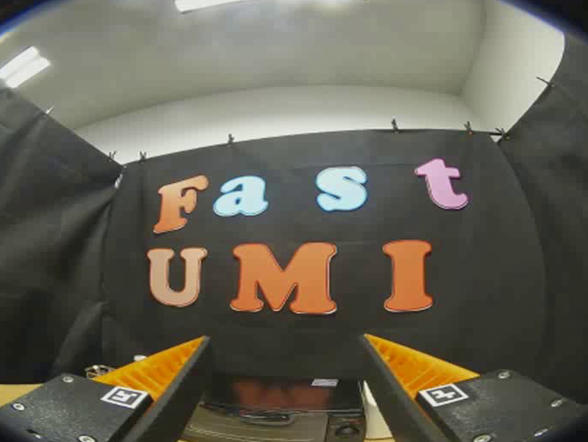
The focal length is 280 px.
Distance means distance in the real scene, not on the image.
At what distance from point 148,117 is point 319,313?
2.488 m

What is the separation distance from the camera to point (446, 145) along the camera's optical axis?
3.489 feet

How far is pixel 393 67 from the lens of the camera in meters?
1.984

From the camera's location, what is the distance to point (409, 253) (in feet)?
2.893

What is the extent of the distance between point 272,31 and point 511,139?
189.0 cm

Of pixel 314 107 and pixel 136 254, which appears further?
pixel 314 107

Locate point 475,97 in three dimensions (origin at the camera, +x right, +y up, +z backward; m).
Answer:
(1.702, 1.359, -1.902)

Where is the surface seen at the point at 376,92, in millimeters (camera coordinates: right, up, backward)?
(741, 1335, -2156)

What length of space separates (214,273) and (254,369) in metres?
0.421

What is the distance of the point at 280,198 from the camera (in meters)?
1.054

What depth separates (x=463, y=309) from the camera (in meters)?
0.766

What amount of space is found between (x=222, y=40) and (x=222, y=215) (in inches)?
71.32

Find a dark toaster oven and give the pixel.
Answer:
(276, 420)

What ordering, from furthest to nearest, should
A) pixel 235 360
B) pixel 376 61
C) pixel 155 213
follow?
pixel 376 61 > pixel 155 213 > pixel 235 360

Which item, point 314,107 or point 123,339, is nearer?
point 123,339

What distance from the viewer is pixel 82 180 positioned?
1060 millimetres

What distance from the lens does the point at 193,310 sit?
922 millimetres

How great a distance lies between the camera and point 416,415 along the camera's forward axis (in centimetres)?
5.9
